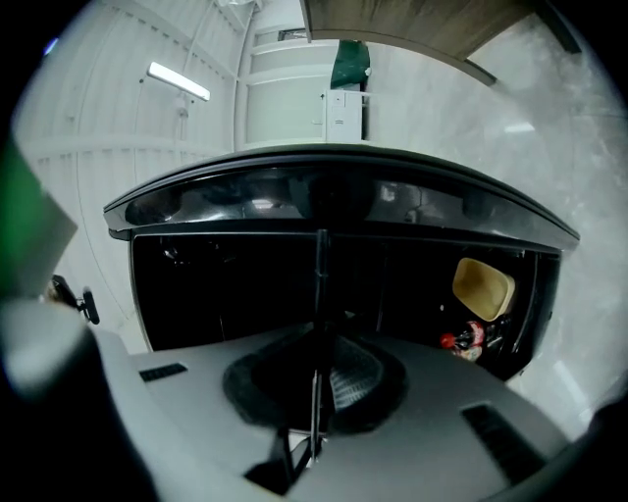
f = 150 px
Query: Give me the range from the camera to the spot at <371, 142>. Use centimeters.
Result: 199.7 centimeters
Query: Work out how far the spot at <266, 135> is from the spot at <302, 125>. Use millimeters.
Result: 770 millimeters
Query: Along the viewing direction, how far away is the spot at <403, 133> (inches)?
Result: 40.6 inches
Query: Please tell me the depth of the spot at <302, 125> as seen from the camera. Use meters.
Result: 2.362 meters
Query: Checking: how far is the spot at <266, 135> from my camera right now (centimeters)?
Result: 248.5 centimeters
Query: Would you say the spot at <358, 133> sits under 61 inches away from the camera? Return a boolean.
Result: false
